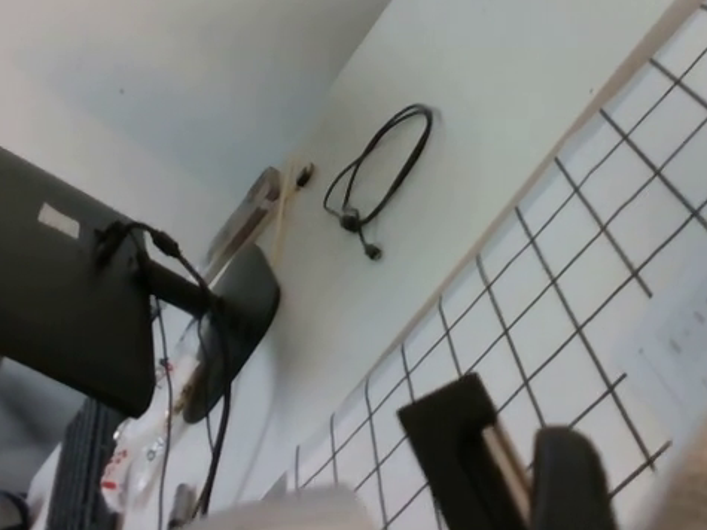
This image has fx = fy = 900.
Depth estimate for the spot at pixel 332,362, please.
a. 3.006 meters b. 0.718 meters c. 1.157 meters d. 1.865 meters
b
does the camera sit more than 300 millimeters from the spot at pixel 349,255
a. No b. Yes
b
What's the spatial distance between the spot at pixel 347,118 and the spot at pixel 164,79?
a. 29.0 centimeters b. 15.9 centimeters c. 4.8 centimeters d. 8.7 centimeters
a
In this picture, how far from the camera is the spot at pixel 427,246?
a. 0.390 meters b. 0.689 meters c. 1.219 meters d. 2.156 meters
b
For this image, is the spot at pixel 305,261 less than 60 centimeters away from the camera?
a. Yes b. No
b
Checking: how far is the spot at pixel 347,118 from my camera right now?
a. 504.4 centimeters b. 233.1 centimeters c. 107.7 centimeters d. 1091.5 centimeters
c
